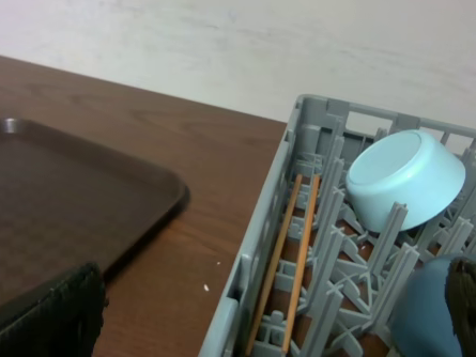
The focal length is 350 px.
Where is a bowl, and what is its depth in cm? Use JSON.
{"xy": [405, 179], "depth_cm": 30.6}
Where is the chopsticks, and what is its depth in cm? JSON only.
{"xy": [301, 260], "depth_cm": 30.9}
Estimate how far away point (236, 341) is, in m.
0.202
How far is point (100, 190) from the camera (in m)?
0.381
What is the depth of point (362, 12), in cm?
51.4
